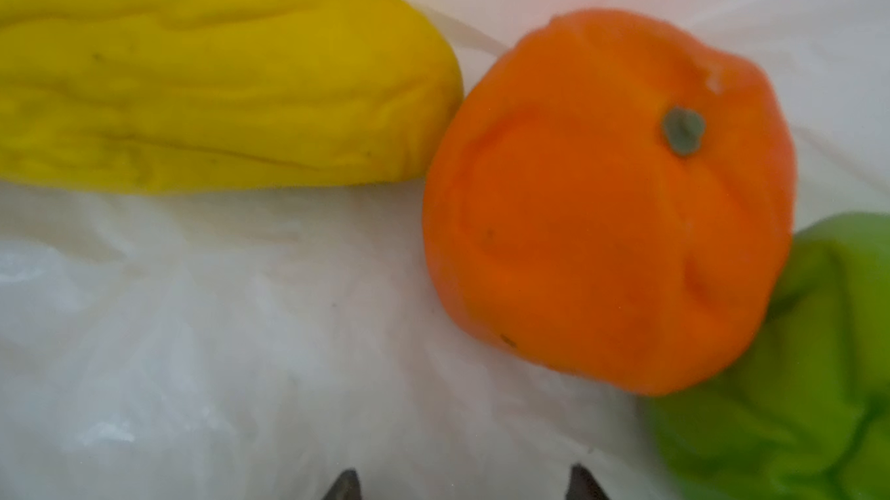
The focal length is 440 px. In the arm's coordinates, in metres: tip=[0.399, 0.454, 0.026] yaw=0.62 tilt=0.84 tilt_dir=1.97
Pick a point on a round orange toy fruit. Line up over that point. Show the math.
Round orange toy fruit: at (609, 191)
Spot straight below the gripper: (447, 485)
Error right in the picture ≈ 0.017 m
Error up in the picture ≈ 0.048 m
Picture right, in the arm's axes = (cos(yaw), sin(yaw)) = (cos(0.62), sin(0.62)) = (0.814, 0.581)
Picture up, in the arm's axes = (-sin(yaw), cos(yaw)) = (-0.581, 0.814)
Move = error right · picture right + error up · picture up = 0.017 · (0.814, 0.581) + 0.048 · (-0.581, 0.814) = (-0.014, 0.049) m
Goal = tip + move = (0.399, 0.454) + (-0.014, 0.049) = (0.385, 0.503) m
Distance to move = √((-0.014)² + 0.049²) = 0.051 m
Lined up before moving (within 0.02 m)? 0.051 ≥ 0.02, so no
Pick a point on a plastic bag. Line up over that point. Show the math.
Plastic bag: at (124, 371)
Spot straight below the gripper: (447, 485)
Error right in the picture ≈ -0.071 m
Error up in the picture ≈ 0.023 m
Picture right, in the arm's axes = (cos(yaw), sin(yaw)) = (cos(0.62), sin(0.62)) = (0.814, 0.581)
Picture up, in the arm's axes = (-sin(yaw), cos(yaw)) = (-0.581, 0.814)
Move = error right · picture right + error up · picture up = -0.071 · (0.814, 0.581) + 0.023 · (-0.581, 0.814) = (-0.071, -0.023) m
Goal = tip + move = (0.399, 0.454) + (-0.071, -0.023) = (0.328, 0.431) m
Distance to move = √((-0.071)² + (-0.023)²) = 0.075 m
Lined up before moving (within 0.02 m)? 0.075 ≥ 0.02, so no
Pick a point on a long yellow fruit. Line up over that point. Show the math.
Long yellow fruit: at (84, 52)
Spot straight below the gripper: (447, 485)
Error right in the picture ≈ -0.071 m
Error up in the picture ≈ 0.068 m
Picture right, in the arm's axes = (cos(yaw), sin(yaw)) = (cos(0.62), sin(0.62)) = (0.814, 0.581)
Picture up, in the arm's axes = (-sin(yaw), cos(yaw)) = (-0.581, 0.814)
Move = error right · picture right + error up · picture up = -0.071 · (0.814, 0.581) + 0.068 · (-0.581, 0.814) = (-0.097, 0.014) m
Goal = tip + move = (0.399, 0.454) + (-0.097, 0.014) = (0.302, 0.468) m
Distance to move = √((-0.097)² + 0.014²) = 0.098 m
Lined up before moving (within 0.02 m)? 0.098 ≥ 0.02, so no
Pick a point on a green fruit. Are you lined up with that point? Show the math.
Green fruit: at (889, 456)
Spot straight below the gripper: (447, 485)
Error right in the picture ≈ 0.076 m
Error up in the picture ≈ 0.007 m
Picture right, in the arm's axes = (cos(yaw), sin(yaw)) = (cos(0.62), sin(0.62)) = (0.814, 0.581)
Picture up, in the arm's axes = (-sin(yaw), cos(yaw)) = (-0.581, 0.814)
Move = error right · picture right + error up · picture up = 0.076 · (0.814, 0.581) + 0.007 · (-0.581, 0.814) = (0.058, 0.050) m
Goal = tip + move = (0.399, 0.454) + (0.058, 0.050) = (0.457, 0.504) m
Distance to move = √(0.058² + 0.050²) = 0.077 m
Lined up (within 0.02 m)? 0.077 ≥ 0.02, so no
